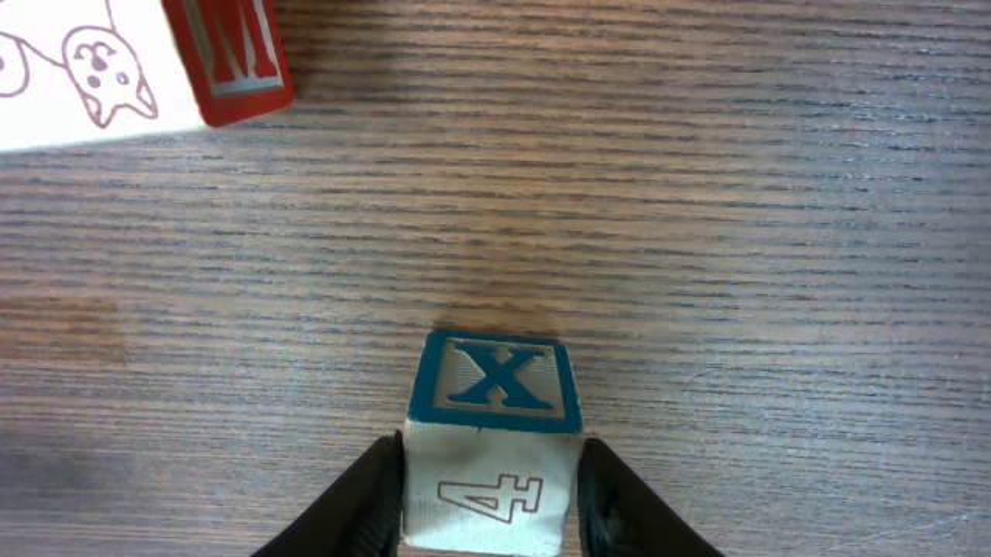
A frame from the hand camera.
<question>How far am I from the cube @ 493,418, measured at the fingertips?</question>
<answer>approx 14 millimeters</answer>
